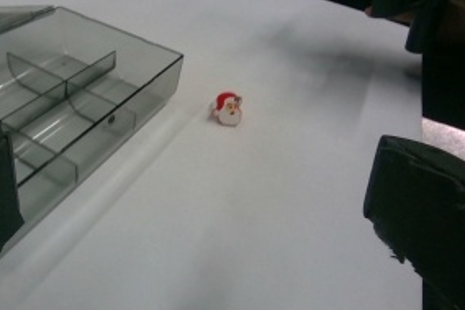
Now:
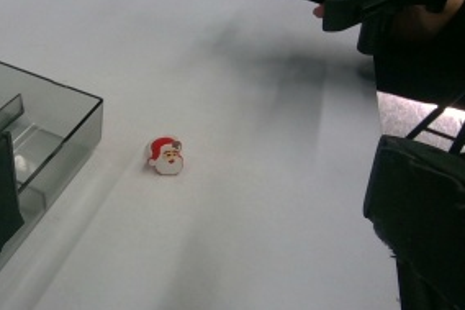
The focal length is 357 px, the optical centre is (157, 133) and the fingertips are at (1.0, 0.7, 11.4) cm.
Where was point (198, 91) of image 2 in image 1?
[255, 71]
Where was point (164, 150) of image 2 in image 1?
[227, 102]
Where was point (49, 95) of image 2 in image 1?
[139, 52]
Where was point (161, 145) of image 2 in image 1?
[225, 98]
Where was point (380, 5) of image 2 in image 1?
out of view
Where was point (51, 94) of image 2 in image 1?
[141, 51]
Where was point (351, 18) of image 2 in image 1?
[397, 7]
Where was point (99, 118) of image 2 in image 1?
[177, 71]
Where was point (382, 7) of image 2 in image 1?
out of view
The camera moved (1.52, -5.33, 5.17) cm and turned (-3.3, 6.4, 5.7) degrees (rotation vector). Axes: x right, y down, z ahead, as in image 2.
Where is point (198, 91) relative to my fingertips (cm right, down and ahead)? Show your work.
In image 1: (255, 71)
Lens distortion: small
Corrected for the turn = (255, 71) rotated by (3.3, -6.4, -5.7) degrees = (207, 44)
Parallax in y = 44 - 91 = -47 px
Pixels from centre = 44 - 133 = -89 px
Depth = (focal length * move down - pixels from centre * move ahead) / parallax = (357 * (-5.33) - (-89) * 5.17) / (-47) = (-1902.81 - (-460.13)) / (-47) = -1442.68 / (-47) = 30.7 cm
Right of the camera = (x - centre x) * depth / focal length = (198 - 157) * 30.7 / 357 = 3.5 cm
Down from the camera = (y - centre y) * depth / focal length = (91 - 133) * 30.7 / 357 = -3.6 cm
Offset = (right, down, depth) - fingertips = (3.5, -3.6, 30.7) - (1.0, 0.7, 11.4) = (2.5, -4.3, 19.3) cm
If I closed now, would that point be between the fingertips? no
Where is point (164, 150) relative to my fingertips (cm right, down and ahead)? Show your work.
In image 1: (227, 102)
Lens distortion: small
Corrected for the turn = (227, 102) rotated by (3.3, -6.4, -5.7) degrees = (182, 77)
Parallax in y = 77 - 150 = -73 px
Pixels from centre = 77 - 133 = -56 px
Depth = (focal length * move down - pixels from centre * move ahead) / parallax = (357 * (-5.33) - (-56) * 5.17) / (-73) = (-1902.81 - (-289.52)) / (-73) = -1613.29 / (-73) = 22.1 cm
Right of the camera = (x - centre x) * depth / focal length = (164 - 157) * 22.1 / 357 = 0.4 cm
Down from the camera = (y - centre y) * depth / focal length = (150 - 133) * 22.1 / 357 = 1.1 cm
Offset = (right, down, depth) - fingertips = (0.4, 1.1, 22.1) - (1.0, 0.7, 11.4) = (-0.6, 0.4, 10.7) cm
If I closed now, would that point be between the fingertips? no
